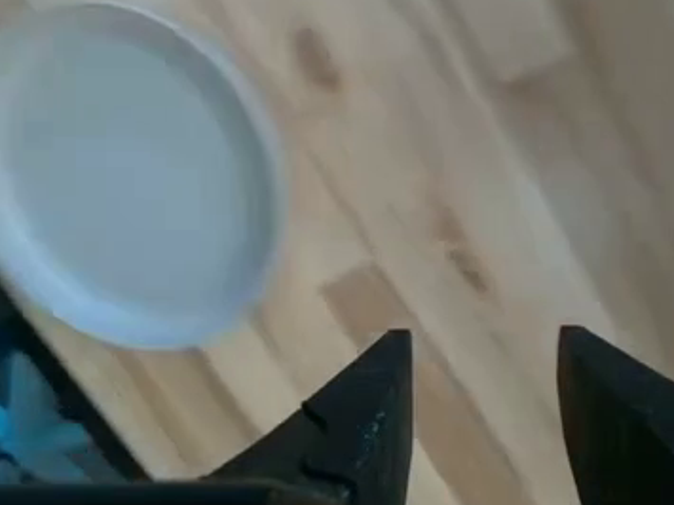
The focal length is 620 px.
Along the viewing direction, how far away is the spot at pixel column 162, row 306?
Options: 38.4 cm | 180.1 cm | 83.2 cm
38.4 cm

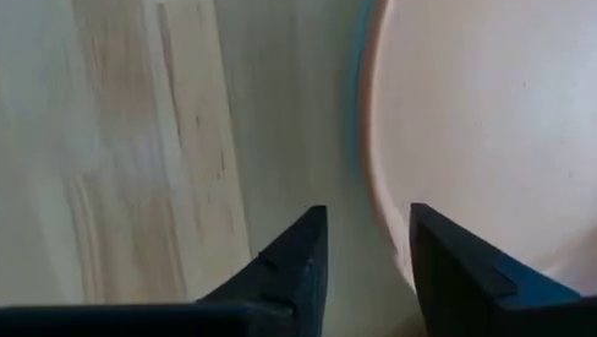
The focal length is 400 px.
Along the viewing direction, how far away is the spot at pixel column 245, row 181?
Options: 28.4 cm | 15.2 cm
28.4 cm

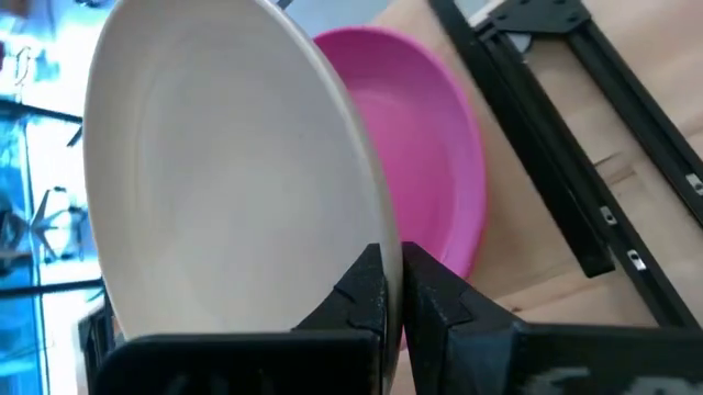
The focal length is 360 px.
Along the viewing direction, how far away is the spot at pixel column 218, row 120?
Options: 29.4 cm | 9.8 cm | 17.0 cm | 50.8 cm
17.0 cm

